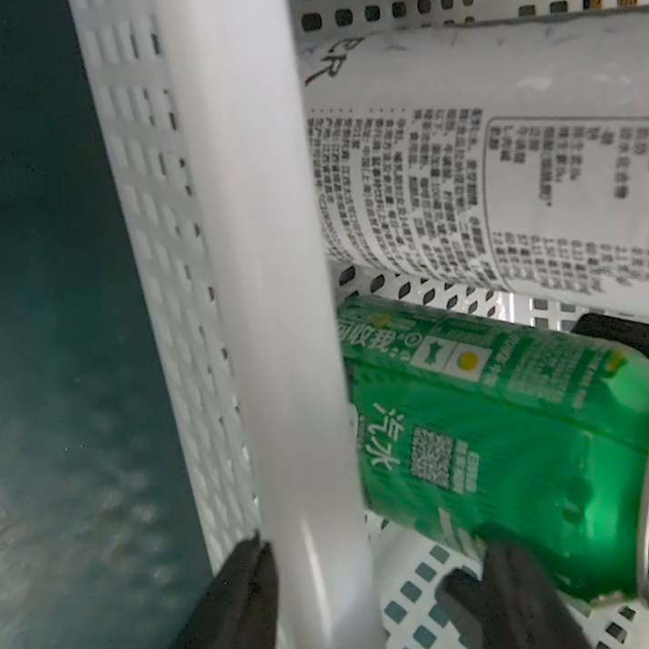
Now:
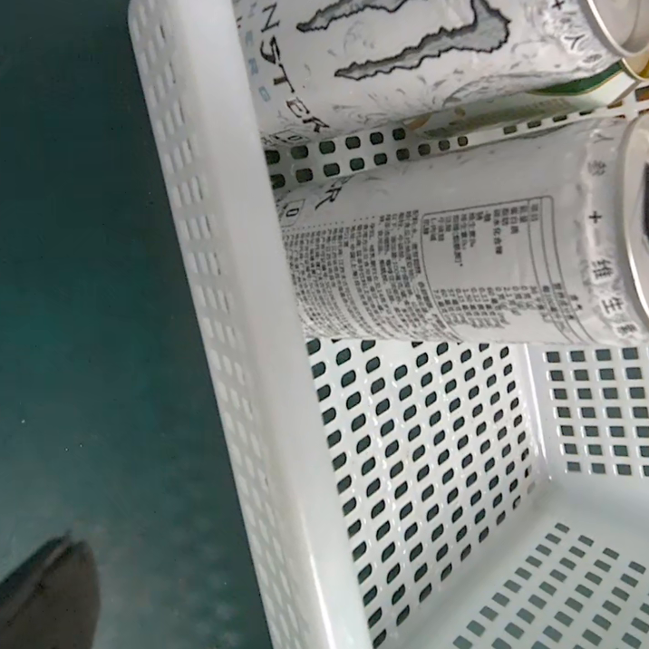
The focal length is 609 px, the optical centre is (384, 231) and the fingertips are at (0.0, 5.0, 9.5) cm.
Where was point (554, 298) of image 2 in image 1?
out of view
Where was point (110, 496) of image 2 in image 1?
[4, 462]
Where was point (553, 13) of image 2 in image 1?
out of view
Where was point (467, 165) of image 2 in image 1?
[567, 46]
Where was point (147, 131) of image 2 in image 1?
out of view
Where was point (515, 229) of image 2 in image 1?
out of view
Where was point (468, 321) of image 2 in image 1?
[536, 278]
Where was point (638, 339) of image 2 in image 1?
out of view
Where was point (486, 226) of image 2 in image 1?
[604, 151]
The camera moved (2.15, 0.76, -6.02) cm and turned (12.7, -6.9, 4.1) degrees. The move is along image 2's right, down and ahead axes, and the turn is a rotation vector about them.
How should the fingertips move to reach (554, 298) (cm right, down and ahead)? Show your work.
Same point in image 1: out of view, so can't triangulate
Depth by eye: about 14.7 cm
Right of the camera = (x - centre x) * depth / focal length = (554 - 384) * 14.7 / 609 = 4.1 cm
Down from the camera = (y - centre y) * depth / focal length = (298 - 231) * 14.7 / 609 = 1.6 cm
From the fingertips = (right, down, depth) - fingertips = (4.1, 1.6, 14.7) - (0.0, 5.0, 9.5) = (4.1, -3.4, 5.2) cm
If I closed now, would that point be between the fingertips? no
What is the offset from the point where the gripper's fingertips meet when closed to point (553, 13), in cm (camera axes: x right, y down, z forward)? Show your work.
Same point in image 1: out of view, so can't triangulate
Depth by eye: about 13.5 cm
Right of the camera: about 3.7 cm
Down from the camera: about -4.5 cm
From the fingertips = (right, down, depth) - fingertips = (3.7, -4.5, 13.5) - (0.0, 5.0, 9.5) = (3.7, -9.5, 4.0) cm
If I closed now, would that point be between the fingertips? no
